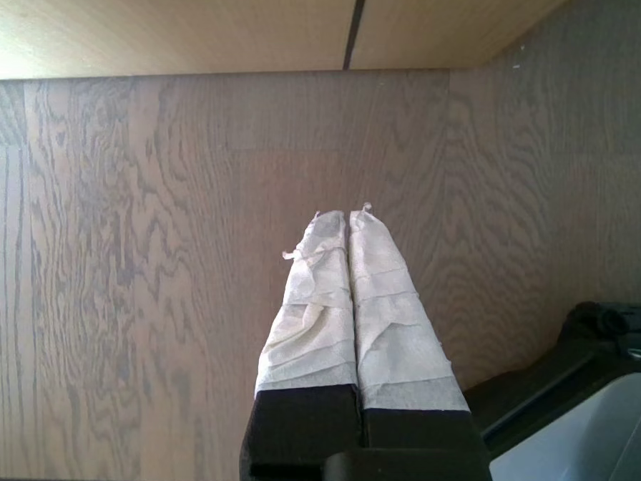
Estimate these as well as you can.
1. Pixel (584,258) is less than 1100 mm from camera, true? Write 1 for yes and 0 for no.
1
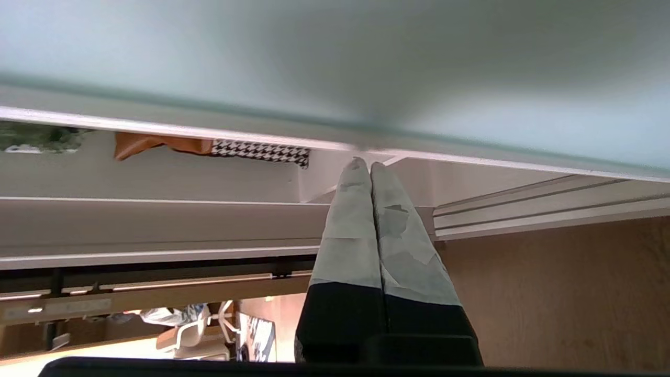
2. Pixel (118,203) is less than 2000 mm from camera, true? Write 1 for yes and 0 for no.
1
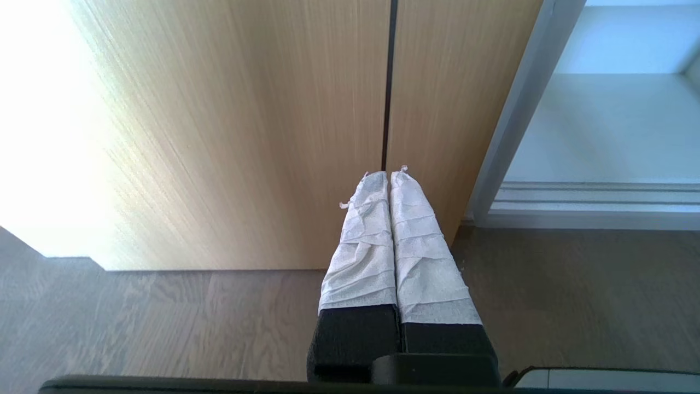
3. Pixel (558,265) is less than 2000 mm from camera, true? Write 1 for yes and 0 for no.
1
